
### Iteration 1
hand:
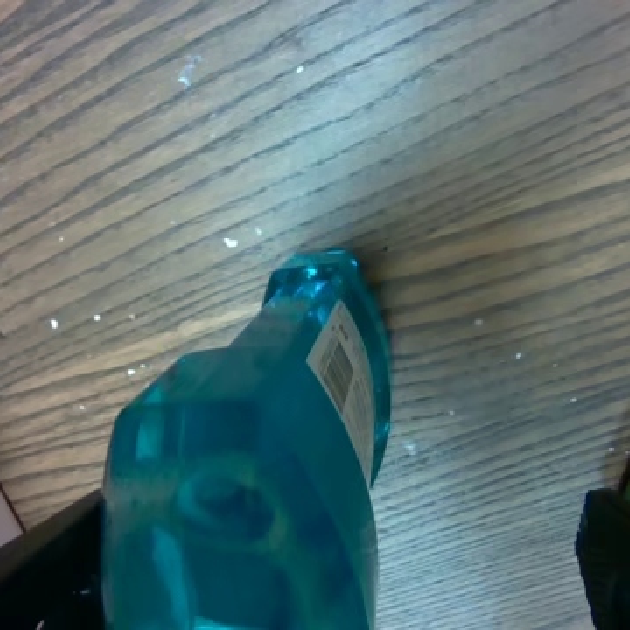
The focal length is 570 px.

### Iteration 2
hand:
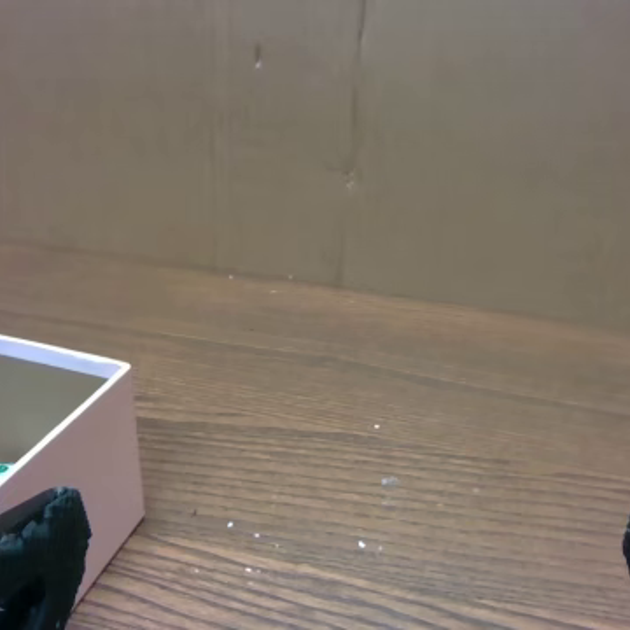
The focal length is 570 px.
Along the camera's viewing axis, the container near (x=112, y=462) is 27.9 centimetres out.
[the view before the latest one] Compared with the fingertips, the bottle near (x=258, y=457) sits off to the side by 1.1 centimetres to the left.
